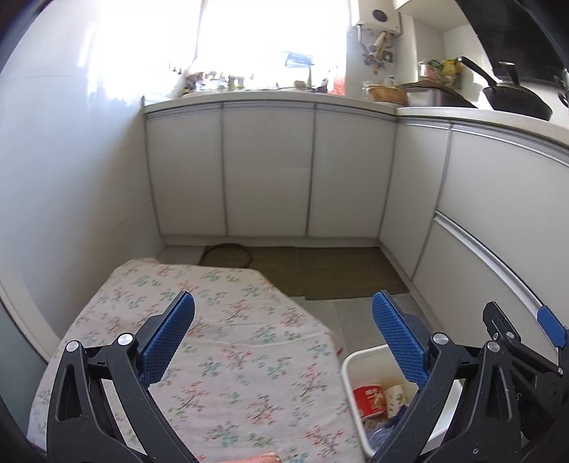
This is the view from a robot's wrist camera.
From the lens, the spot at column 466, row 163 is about 18.7 inches away.
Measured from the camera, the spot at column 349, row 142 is 36.1 inches away.
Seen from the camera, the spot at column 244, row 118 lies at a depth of 33.5 inches.
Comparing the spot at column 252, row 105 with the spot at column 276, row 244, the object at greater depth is the spot at column 276, row 244.
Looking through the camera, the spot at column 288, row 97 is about 31.8 inches away.
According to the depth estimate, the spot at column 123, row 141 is 26.9 inches from the camera.
